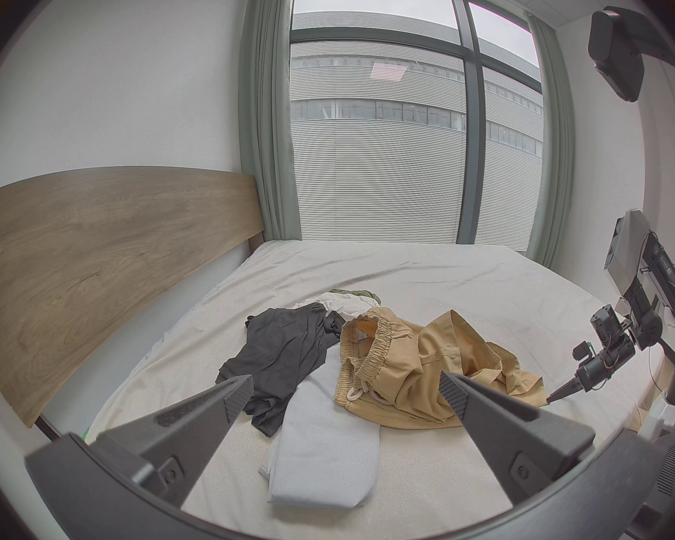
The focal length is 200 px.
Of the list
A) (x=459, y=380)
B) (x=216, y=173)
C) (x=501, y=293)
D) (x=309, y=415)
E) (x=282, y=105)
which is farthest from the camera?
(x=282, y=105)

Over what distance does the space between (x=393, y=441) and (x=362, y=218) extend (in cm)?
141.9

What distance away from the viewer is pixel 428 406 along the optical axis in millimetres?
266

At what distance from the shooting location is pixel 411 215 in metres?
1.493

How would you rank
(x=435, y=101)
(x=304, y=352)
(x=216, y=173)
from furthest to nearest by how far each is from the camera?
(x=435, y=101), (x=216, y=173), (x=304, y=352)

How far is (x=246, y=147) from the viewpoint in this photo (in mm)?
1160

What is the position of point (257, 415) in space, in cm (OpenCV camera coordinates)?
(-13.7, 24.2, 27.5)

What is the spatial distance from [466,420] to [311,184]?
153.2 centimetres

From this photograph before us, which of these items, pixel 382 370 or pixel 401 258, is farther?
pixel 401 258

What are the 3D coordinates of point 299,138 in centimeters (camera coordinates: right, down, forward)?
(-27.7, -95.3, 129.2)

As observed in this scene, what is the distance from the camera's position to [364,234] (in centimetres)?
153.8

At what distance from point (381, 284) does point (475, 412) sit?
2.368 feet

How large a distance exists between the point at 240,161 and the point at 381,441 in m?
1.553

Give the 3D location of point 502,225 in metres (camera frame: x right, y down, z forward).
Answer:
(1.425, -0.400, 1.405)

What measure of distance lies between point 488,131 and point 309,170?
1.444 meters

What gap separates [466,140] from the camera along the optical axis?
1.263 meters

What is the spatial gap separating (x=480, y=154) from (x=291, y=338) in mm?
1729

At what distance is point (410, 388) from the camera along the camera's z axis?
297mm

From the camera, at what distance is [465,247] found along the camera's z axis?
1.327m

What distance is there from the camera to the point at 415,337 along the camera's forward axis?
0.334m

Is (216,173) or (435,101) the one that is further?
(435,101)

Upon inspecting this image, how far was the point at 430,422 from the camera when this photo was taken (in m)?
0.267

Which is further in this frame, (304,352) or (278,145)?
(278,145)
